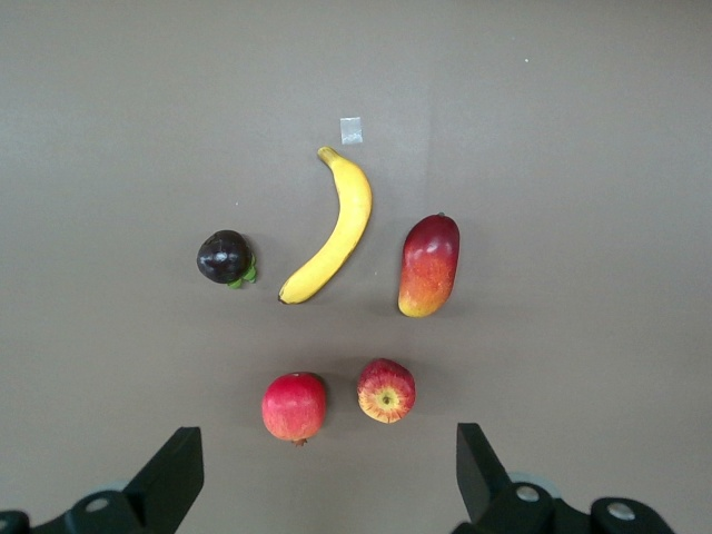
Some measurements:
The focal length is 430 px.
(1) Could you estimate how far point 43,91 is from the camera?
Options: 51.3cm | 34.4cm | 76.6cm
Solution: 51.3cm
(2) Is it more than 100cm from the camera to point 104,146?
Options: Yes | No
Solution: No
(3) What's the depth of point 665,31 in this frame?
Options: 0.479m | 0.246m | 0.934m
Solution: 0.479m
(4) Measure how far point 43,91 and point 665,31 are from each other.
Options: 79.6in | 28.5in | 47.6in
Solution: 28.5in
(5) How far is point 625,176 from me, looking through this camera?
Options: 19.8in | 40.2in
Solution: 19.8in
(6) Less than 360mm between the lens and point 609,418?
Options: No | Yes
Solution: No
